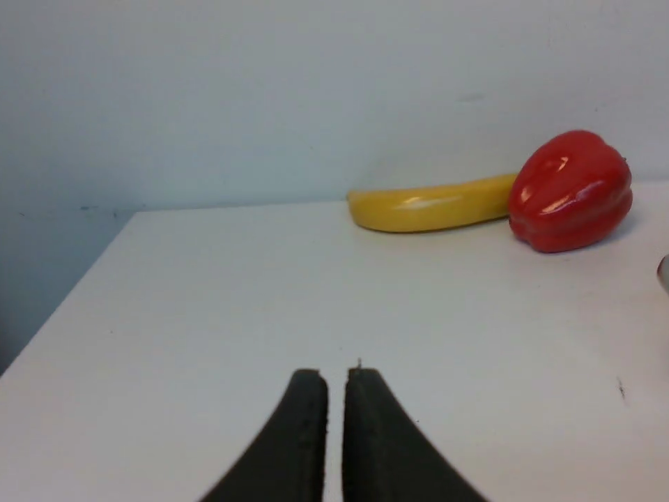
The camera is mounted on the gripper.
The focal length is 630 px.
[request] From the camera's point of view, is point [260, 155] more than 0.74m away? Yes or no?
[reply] No.
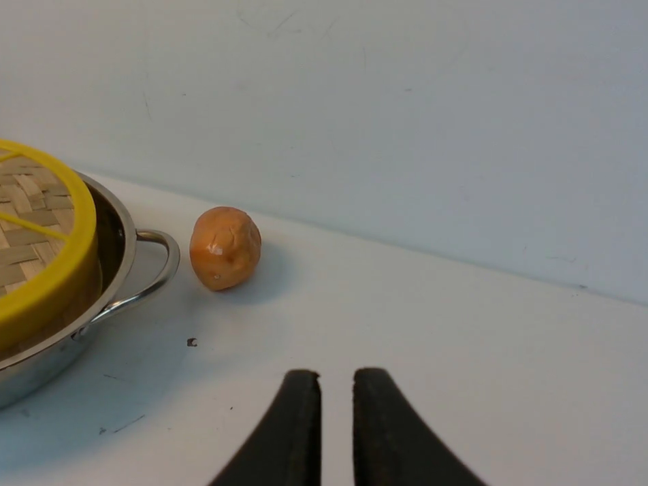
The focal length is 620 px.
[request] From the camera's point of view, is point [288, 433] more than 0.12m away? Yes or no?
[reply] No.
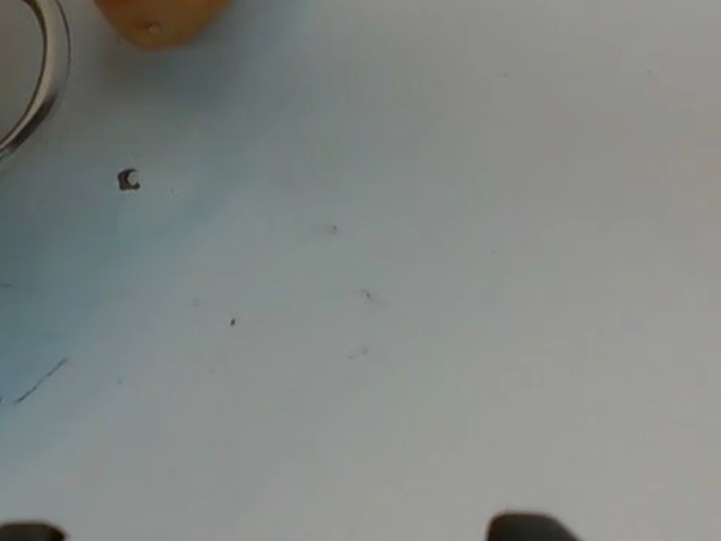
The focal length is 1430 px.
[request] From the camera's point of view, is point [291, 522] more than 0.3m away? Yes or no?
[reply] Yes.
